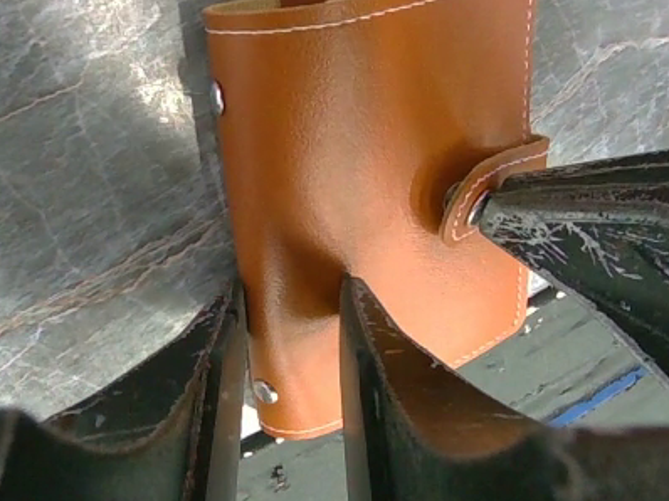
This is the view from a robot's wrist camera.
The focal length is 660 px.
Between the spot at (224, 476) and the spot at (318, 326), the one closer to the camera is the spot at (224, 476).
The photo places the spot at (258, 239) at a depth of five inches.
Seen from the camera, the spot at (187, 283) lies at a depth of six inches.
The photo places the spot at (553, 22) at a depth of seven inches.
The range from the camera to the spot at (642, 83) is eight inches.
